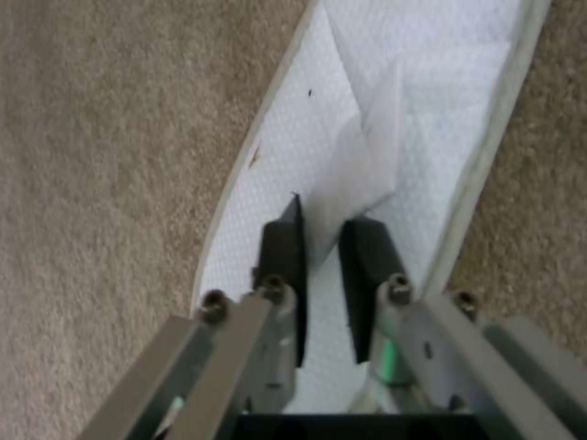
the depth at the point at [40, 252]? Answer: approx. 0.266 m
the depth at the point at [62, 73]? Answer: approx. 0.242 m
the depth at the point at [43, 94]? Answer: approx. 0.258 m
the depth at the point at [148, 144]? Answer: approx. 0.190 m
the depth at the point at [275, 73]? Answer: approx. 0.152 m
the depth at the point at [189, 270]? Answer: approx. 0.175 m
